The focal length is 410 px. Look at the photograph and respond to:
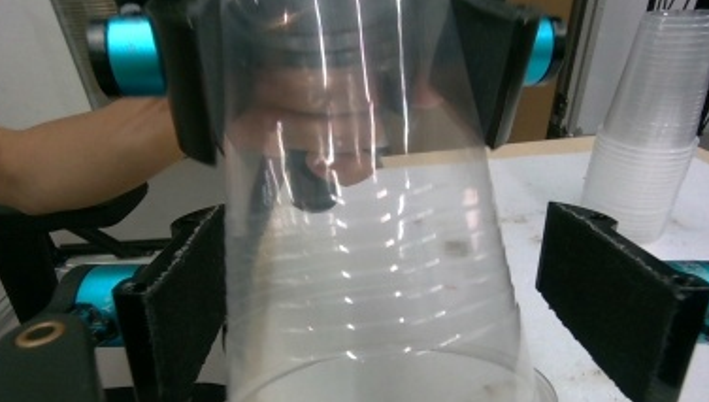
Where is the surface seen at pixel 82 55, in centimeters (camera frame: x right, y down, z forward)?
(-142.4, -75.9, 209.8)

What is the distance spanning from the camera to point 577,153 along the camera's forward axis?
1.770 ft

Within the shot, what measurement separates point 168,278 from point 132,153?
1.063ft

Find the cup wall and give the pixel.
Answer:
(368, 267)

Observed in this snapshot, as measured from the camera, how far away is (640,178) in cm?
34.0

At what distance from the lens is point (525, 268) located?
34.2 centimetres

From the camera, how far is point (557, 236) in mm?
94

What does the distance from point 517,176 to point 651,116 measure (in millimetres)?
175

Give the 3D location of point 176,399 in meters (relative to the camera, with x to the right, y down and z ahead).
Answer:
(-0.031, 0.035, 0.070)

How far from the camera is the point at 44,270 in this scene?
0.443 m

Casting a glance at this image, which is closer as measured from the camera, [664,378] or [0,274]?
[664,378]

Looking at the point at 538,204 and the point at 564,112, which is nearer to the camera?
the point at 538,204

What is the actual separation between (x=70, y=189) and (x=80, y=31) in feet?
7.313

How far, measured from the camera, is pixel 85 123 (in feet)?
1.135

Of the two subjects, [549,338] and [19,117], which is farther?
[19,117]

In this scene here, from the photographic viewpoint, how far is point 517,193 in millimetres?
454

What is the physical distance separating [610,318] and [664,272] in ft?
0.047

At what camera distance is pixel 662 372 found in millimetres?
67
